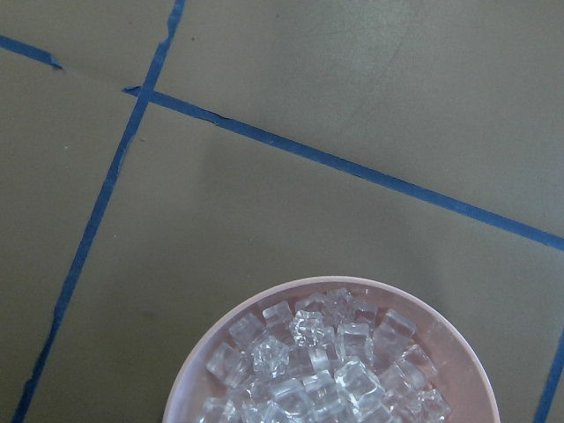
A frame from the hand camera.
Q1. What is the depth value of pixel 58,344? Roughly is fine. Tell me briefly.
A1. Estimated at 0.34 metres.

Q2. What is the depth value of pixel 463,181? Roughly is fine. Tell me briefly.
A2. Estimated at 0.35 metres.

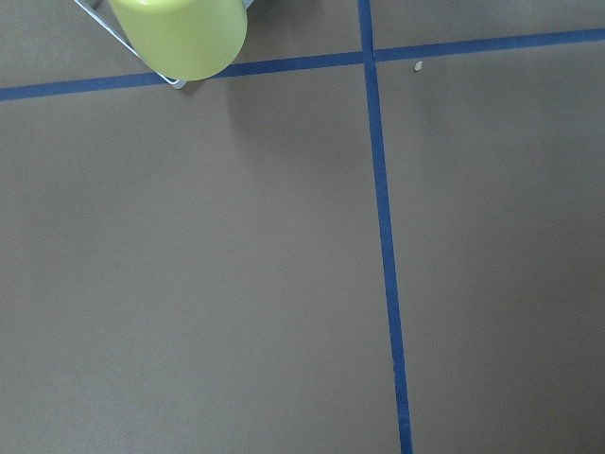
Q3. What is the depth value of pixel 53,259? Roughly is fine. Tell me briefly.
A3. Estimated at 0.36 metres.

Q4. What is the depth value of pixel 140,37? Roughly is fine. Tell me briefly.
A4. Estimated at 0.23 metres.

